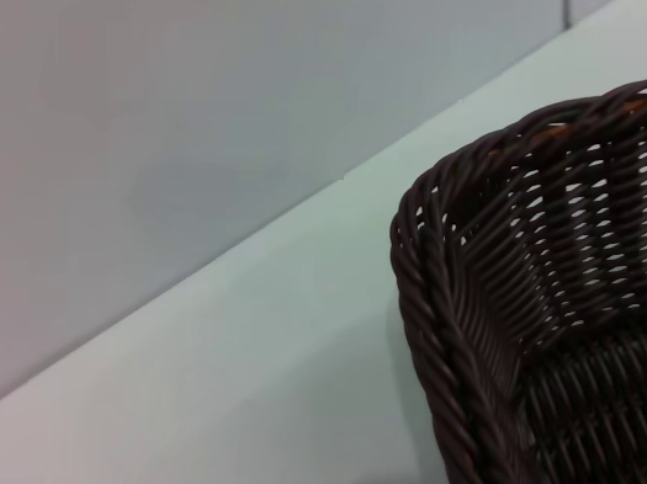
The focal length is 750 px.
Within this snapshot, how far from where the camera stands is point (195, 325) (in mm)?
426

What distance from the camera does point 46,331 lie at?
420 mm

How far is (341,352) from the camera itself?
384 millimetres

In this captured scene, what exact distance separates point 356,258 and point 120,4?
180 millimetres

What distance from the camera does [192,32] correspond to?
1.129 feet

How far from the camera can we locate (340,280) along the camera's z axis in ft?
1.349

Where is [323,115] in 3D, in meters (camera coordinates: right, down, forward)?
(0.000, -0.071, 0.421)

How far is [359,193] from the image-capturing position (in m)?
0.448

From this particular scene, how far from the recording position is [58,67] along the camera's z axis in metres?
0.320

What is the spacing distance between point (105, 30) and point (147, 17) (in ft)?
0.062

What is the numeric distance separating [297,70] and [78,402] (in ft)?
0.714

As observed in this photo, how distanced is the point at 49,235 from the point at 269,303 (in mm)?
119

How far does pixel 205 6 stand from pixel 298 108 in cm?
8.6

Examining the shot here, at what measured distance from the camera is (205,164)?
400 millimetres

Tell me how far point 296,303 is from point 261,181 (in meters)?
0.074

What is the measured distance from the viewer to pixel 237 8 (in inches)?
13.72

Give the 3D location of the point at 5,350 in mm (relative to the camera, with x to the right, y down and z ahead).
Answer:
(-172, 59, 413)

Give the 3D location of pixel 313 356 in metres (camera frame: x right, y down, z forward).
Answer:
(-0.005, 0.060, 0.389)
